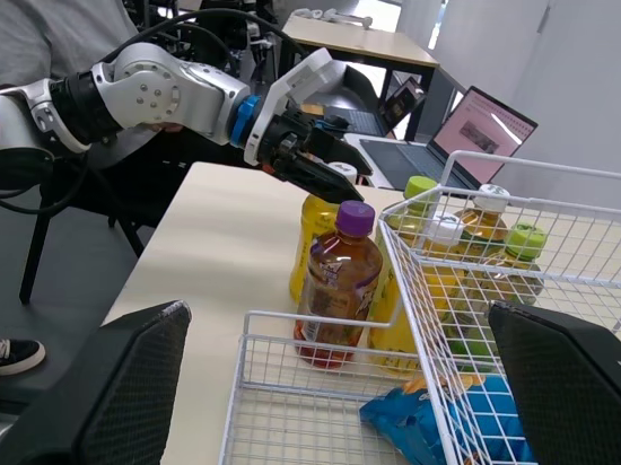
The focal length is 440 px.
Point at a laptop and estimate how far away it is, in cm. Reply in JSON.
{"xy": [482, 124], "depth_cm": 116.1}
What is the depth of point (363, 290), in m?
0.353
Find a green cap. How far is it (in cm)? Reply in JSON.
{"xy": [525, 242], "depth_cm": 34.3}
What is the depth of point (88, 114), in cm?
37.9
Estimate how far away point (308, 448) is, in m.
0.330
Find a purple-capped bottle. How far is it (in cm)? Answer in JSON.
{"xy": [344, 262], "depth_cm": 34.5}
